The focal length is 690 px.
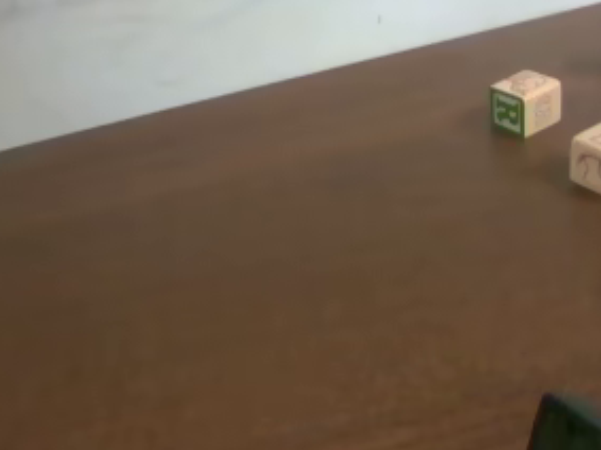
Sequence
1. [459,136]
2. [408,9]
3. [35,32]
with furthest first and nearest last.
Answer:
[408,9] → [35,32] → [459,136]

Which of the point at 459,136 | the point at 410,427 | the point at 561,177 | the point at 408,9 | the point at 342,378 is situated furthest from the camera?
the point at 408,9

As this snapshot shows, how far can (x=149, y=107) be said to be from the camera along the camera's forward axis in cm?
61.9

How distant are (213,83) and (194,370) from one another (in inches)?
13.19

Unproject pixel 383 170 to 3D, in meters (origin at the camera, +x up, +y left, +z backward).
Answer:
(0.037, -0.053, -0.474)

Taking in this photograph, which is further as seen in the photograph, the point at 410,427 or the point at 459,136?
the point at 459,136

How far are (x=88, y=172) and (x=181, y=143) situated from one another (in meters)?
0.08

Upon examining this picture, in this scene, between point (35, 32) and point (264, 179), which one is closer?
point (264, 179)

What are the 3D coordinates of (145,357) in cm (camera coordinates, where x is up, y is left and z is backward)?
(-7.0, 8.3, -36.2)

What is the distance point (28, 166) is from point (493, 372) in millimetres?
426

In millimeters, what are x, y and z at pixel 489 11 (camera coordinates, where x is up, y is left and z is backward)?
(187, -162, -622)

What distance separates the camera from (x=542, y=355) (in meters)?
0.33

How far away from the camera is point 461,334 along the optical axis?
0.34 meters

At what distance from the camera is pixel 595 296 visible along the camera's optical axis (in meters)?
0.35

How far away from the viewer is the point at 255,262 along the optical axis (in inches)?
16.34

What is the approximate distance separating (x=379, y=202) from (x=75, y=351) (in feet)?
0.67

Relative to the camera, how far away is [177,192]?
19.59 inches

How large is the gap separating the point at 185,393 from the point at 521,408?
0.491ft

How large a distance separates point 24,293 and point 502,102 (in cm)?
33.7

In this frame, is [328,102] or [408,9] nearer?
[328,102]

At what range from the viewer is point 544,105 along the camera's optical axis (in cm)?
46.5

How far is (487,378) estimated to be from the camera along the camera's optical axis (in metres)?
0.32

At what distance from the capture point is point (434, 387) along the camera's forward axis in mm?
320
